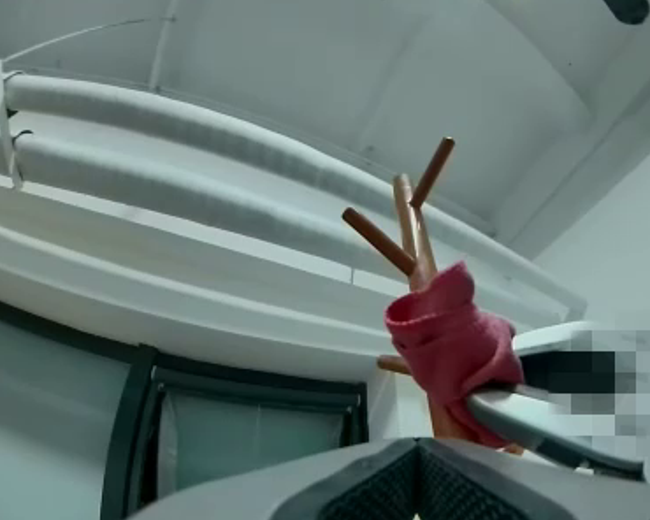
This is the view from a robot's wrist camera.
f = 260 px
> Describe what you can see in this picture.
A pinkish-red cloth is held by a gripper against a wooden stand with pegs, in a room with a white ceiling, white pipes and a dark-framed window.
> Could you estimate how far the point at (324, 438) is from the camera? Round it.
The depth is 100 cm.
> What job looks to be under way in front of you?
A pinkish-red cloth seems to be being hung on, or taken off, a wooden peg stand.
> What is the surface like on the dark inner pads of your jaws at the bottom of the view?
It has a fine, grid-like texture of small bumps.
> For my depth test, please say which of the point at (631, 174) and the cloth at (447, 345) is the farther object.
The farther one is the point at (631, 174).
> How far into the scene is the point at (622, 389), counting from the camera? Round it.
Somewhere near 6 cm.
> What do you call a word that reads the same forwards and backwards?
A palindrome
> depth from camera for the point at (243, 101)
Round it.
161 cm from the camera.
